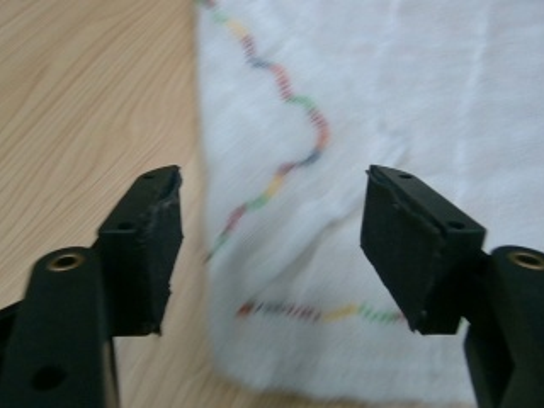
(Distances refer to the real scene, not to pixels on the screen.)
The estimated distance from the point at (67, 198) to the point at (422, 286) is 5.9 inches.
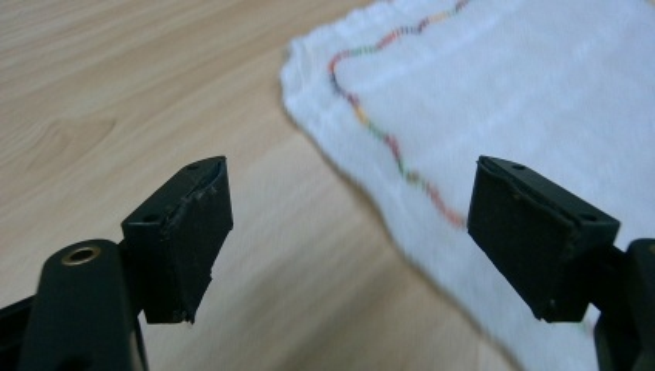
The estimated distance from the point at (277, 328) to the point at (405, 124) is 4.2 inches.
